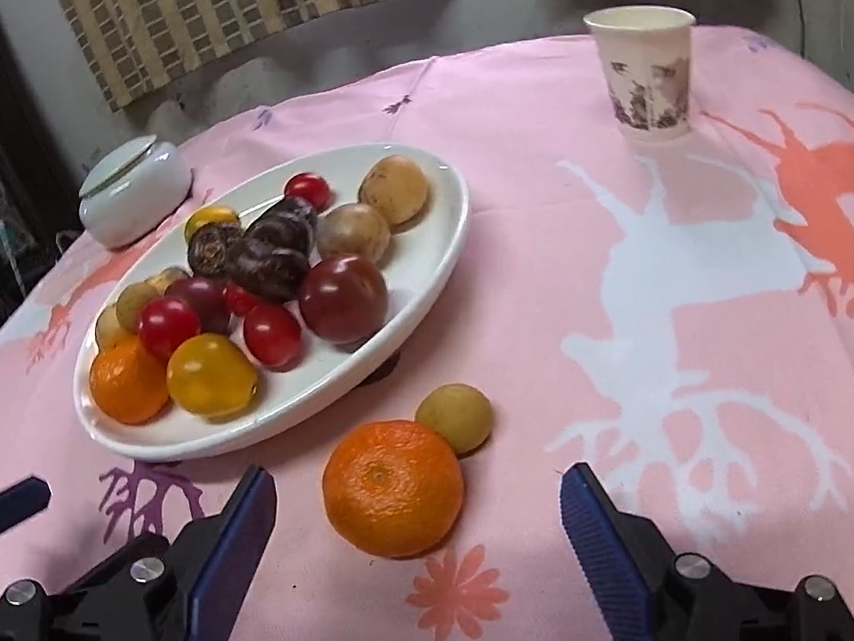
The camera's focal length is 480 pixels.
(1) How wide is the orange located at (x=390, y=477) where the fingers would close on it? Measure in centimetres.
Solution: 4.5 centimetres.
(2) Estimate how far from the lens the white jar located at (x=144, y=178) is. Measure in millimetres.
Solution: 414 millimetres.
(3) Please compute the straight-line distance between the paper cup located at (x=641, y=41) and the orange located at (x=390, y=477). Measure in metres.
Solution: 0.271 metres.
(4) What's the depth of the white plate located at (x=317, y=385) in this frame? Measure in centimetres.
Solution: 16.6 centimetres.
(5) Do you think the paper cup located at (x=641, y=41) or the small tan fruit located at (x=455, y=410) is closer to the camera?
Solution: The small tan fruit.
